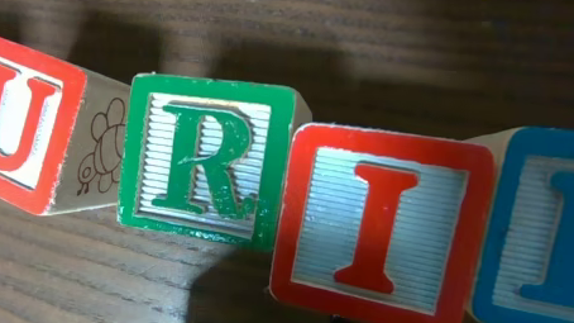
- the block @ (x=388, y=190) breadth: 3.0 centimetres.
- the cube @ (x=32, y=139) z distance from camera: 8.0 centimetres.
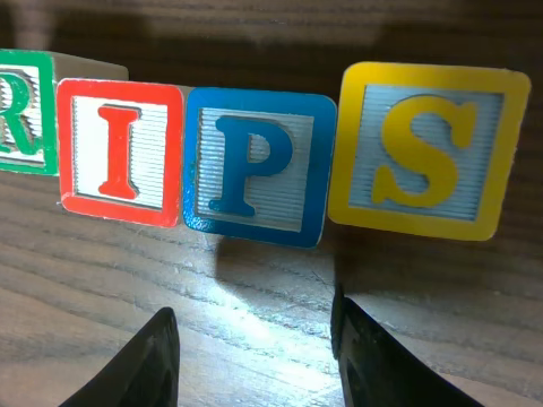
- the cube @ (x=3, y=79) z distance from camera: 8.3 centimetres.
